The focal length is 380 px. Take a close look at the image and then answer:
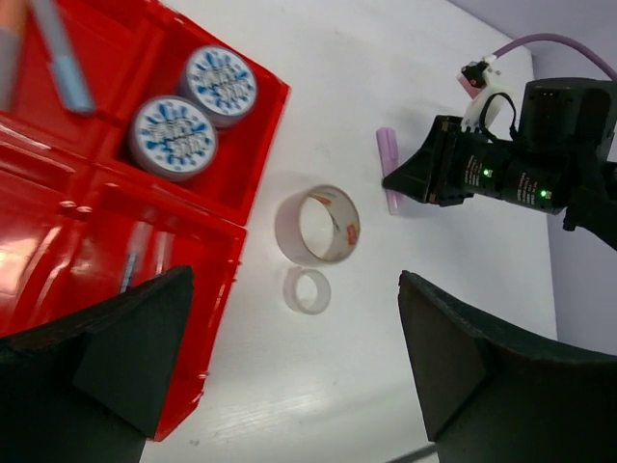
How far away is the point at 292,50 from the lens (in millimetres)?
452

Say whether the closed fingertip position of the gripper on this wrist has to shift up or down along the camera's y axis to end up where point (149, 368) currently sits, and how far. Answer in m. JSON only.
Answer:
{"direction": "down", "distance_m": 0.023}

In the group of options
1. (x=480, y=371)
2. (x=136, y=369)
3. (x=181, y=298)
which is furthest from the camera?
(x=181, y=298)

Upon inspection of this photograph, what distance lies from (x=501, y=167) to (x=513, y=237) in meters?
0.370

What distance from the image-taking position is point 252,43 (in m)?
0.421

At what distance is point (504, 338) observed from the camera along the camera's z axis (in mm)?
79

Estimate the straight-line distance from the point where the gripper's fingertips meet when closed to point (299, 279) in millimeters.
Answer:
263

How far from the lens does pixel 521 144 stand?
0.355 meters

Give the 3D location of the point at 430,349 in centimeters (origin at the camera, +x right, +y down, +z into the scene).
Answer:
(3.5, 3.3, 10.8)

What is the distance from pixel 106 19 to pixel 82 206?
19.8cm

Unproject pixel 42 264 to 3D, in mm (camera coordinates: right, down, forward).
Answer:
(-165, 18, 233)

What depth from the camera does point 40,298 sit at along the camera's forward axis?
0.230 metres

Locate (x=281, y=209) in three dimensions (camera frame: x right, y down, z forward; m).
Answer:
(-0.028, -0.027, 0.407)

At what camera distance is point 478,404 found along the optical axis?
0.255ft

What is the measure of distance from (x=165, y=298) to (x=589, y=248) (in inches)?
33.38

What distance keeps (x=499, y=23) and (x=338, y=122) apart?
469mm

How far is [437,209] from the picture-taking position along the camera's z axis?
1.871 ft

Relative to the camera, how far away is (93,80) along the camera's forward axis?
0.325 m

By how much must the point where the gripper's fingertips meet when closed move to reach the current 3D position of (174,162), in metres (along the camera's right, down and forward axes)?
(-0.096, -0.072, 0.139)

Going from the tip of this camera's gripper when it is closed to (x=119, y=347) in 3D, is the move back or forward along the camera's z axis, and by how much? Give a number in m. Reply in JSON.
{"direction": "back", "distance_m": 0.056}

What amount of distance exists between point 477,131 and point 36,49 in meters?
0.427

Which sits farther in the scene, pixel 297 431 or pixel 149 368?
pixel 297 431

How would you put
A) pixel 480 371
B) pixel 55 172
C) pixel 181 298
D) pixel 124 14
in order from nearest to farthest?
pixel 480 371 < pixel 181 298 < pixel 55 172 < pixel 124 14

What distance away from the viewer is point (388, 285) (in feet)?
1.637

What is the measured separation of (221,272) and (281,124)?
8.04 inches

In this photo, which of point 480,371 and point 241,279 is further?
point 241,279

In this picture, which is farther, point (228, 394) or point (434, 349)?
point (228, 394)
